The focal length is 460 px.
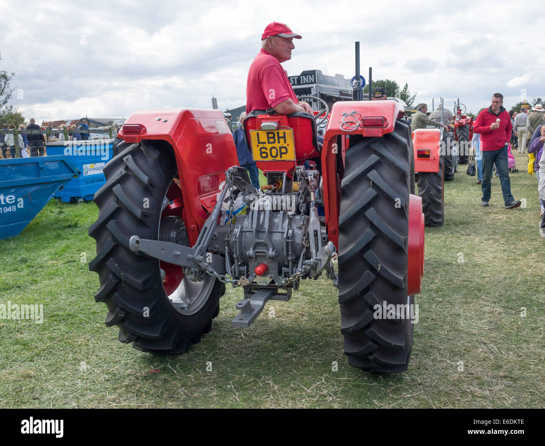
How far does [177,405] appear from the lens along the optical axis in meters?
2.75

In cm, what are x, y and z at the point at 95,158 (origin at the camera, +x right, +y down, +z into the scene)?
(-415, -151, 1084)

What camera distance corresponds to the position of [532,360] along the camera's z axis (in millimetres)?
3127

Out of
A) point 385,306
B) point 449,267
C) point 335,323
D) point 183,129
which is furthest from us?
point 449,267

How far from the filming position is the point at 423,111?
1177 centimetres

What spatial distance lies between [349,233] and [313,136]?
88 cm

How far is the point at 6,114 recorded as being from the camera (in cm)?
2209

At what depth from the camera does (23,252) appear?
6375mm

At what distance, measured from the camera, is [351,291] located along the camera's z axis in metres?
2.60

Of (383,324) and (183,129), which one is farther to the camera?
(183,129)

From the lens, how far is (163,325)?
10.1 ft

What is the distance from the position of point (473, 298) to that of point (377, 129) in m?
2.37

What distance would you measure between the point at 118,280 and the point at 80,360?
0.91 m

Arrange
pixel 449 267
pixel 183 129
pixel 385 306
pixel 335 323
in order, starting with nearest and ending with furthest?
pixel 385 306
pixel 183 129
pixel 335 323
pixel 449 267

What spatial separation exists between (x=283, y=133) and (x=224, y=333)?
1.70 metres

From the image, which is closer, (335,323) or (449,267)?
(335,323)

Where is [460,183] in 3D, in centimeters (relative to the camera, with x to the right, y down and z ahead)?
(470, -98, 1157)

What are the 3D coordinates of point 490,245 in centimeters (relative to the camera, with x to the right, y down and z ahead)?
(285, 29, 603)

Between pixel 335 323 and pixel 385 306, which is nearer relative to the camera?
pixel 385 306

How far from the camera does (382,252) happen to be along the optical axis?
2582mm

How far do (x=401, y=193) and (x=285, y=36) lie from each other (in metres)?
1.49

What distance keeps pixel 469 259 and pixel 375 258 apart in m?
3.43

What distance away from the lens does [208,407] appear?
107 inches
